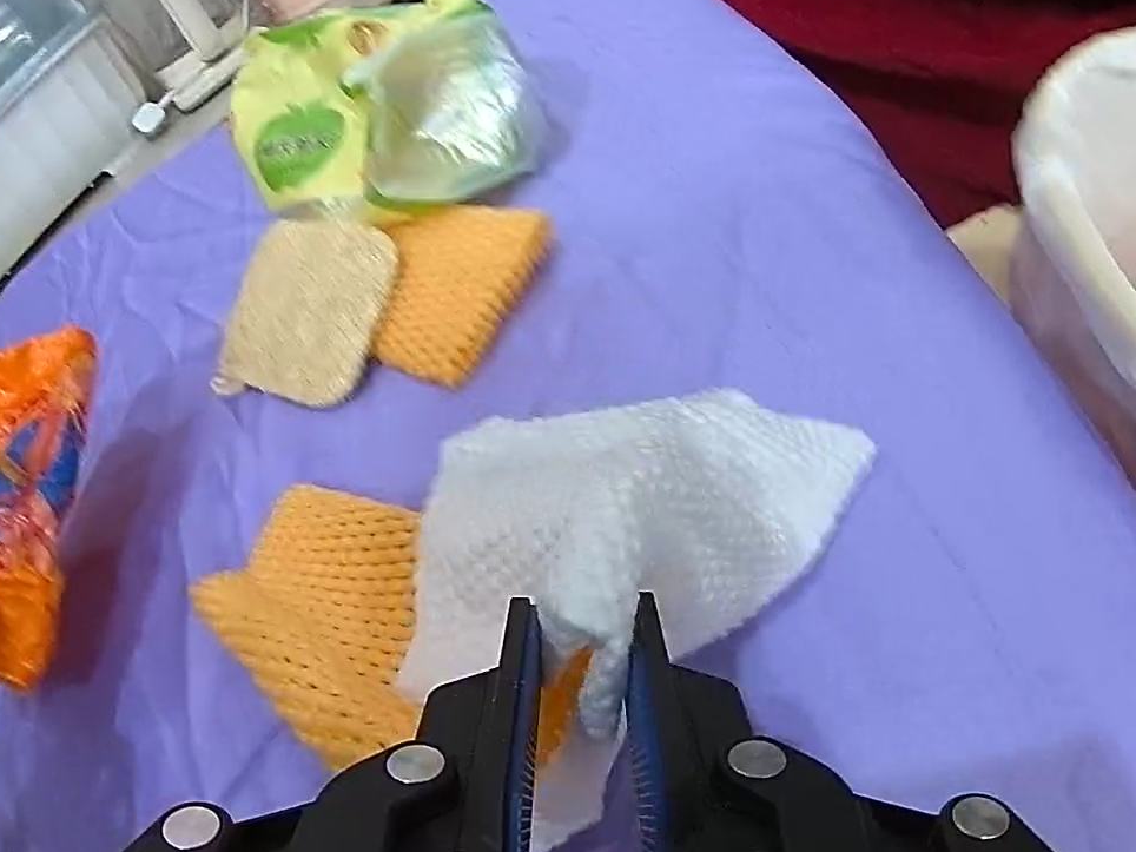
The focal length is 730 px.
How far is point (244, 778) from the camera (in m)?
0.180
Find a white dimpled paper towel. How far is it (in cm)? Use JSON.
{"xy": [704, 503], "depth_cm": 14.8}
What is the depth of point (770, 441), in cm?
16.7
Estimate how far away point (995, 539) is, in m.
0.153
